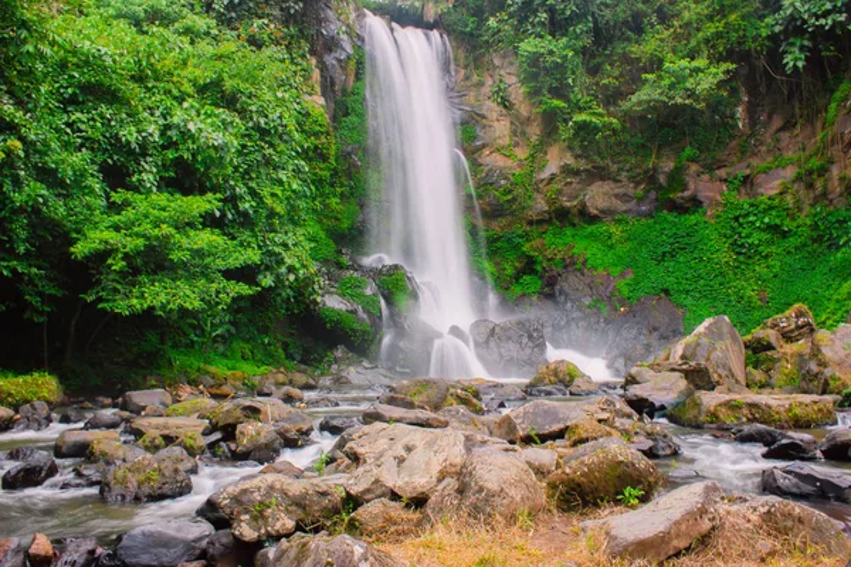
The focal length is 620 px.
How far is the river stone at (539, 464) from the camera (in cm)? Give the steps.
Opposite edges: (520, 455), (558, 455)
Real size ≈ 34.5 cm
Size in the image = 558 - 520 = 38 px
Depth = focal length × real size / size in the image = 620 × 34.5 / 38 = 562.9 cm
